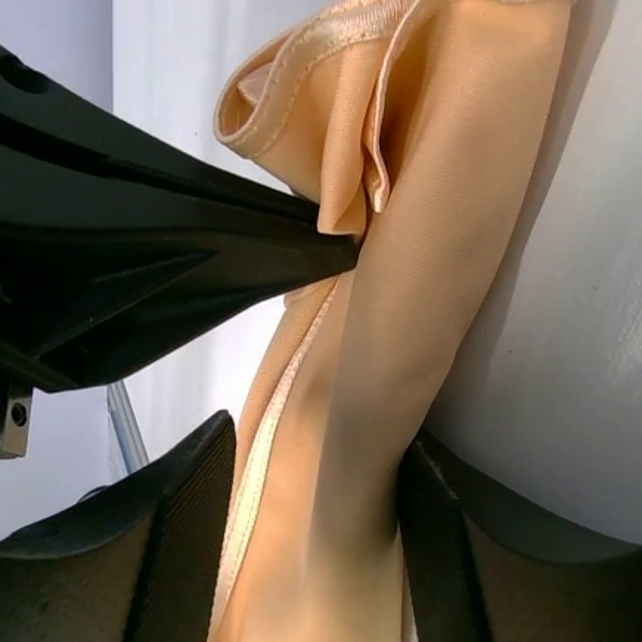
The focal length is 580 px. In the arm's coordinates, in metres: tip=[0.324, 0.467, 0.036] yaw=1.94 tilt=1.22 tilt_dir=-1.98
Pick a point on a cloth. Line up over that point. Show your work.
Cloth: pixel (467, 177)
Where the gripper would land: (310, 423)
Offset right in the picture ≈ 0.049 m
Offset up in the picture ≈ 0.056 m
Picture right, in the arm's axes = (cos(yaw), sin(yaw)) = (cos(1.94), sin(1.94)) = (-0.361, 0.933)
Picture up, in the arm's axes = (-sin(yaw), cos(yaw)) = (-0.933, -0.361)
Move = offset right * picture right + offset up * picture up = 0.049 * (-0.361, 0.933) + 0.056 * (-0.933, -0.361) = (-0.070, 0.026) m
Target = tip + move = (0.324, 0.467) + (-0.070, 0.026) = (0.254, 0.493) m
Length of the move = sqrt((-0.070)^2 + 0.026^2) = 0.075 m
Lined up already (within 0.02 m)? 0.075 >= 0.02, so no
